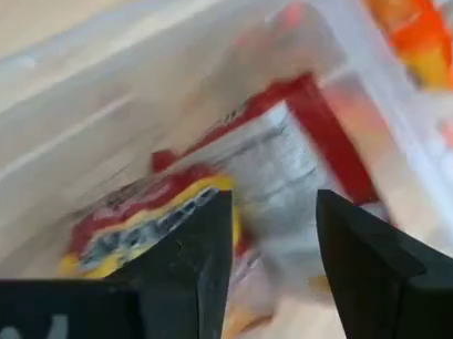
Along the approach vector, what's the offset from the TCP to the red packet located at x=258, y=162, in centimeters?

4 cm

